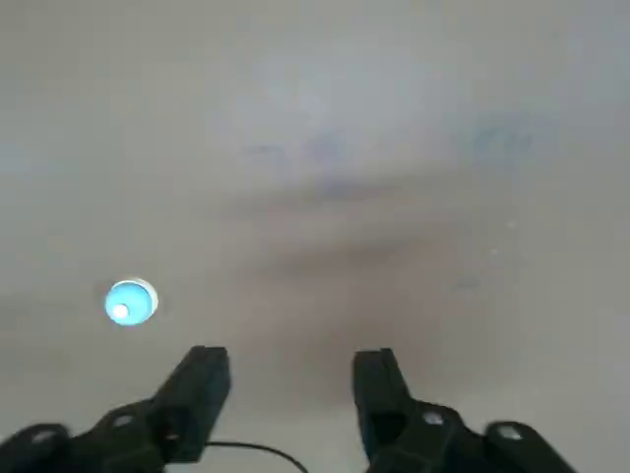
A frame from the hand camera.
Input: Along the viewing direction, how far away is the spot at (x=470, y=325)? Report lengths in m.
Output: 0.528 meters
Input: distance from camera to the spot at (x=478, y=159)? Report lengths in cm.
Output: 46.9 centimeters
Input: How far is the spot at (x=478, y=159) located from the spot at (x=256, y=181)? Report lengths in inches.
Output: 11.0 inches
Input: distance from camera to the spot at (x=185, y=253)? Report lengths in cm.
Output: 50.7 centimeters
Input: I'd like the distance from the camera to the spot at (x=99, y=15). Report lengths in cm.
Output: 43.4 centimeters
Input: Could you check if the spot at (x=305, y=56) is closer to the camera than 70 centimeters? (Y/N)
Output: Y
